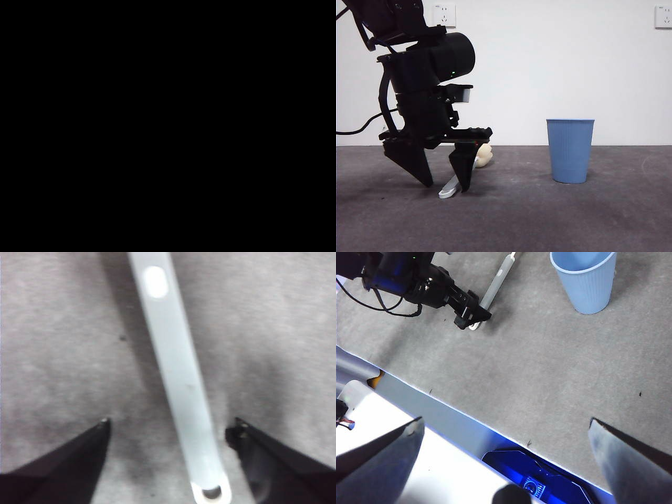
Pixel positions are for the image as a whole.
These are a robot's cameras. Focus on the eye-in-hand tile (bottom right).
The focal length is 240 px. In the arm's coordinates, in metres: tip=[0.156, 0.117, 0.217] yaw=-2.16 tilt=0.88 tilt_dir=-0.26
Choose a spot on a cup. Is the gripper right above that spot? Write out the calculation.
Cup: at (585, 281)
Spot straight below the gripper: (564, 463)
Error right in the picture ≈ 0.060 m
Error up in the picture ≈ 0.200 m
Picture right, in the arm's axes = (cos(yaw), sin(yaw)) = (cos(-2.16), sin(-2.16)) = (-0.556, -0.831)
Picture up, in the arm's axes = (-sin(yaw), cos(yaw)) = (0.831, -0.556)
Move = error right × picture right + error up × picture up = 0.060 × (-0.556, -0.831) + 0.200 × (0.831, -0.556) = (0.133, -0.161) m
New position = tip + move = (0.156, 0.117) + (0.133, -0.161) = (0.289, -0.044) m
Distance to move = √(0.133² + (-0.161)²) = 0.209 m
Lined up (within 0.02 m)? 0.209 ≥ 0.02, so no
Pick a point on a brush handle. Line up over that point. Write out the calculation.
Brush handle: at (494, 283)
Spot straight below the gripper: (564, 463)
Error right in the picture ≈ -0.098 m
Error up in the picture ≈ 0.324 m
Picture right, in the arm's axes = (cos(yaw), sin(yaw)) = (cos(-2.16), sin(-2.16)) = (-0.556, -0.831)
Picture up, in the arm's axes = (-sin(yaw), cos(yaw)) = (0.831, -0.556)
Move = error right × picture right + error up × picture up = -0.098 × (-0.556, -0.831) + 0.324 × (0.831, -0.556) = (0.324, -0.099) m
New position = tip + move = (0.156, 0.117) + (0.324, -0.099) = (0.480, 0.018) m
Distance to move = √(0.324² + (-0.099)²) = 0.339 m
Lined up already (within 0.02 m)? 0.339 ≥ 0.02, so no
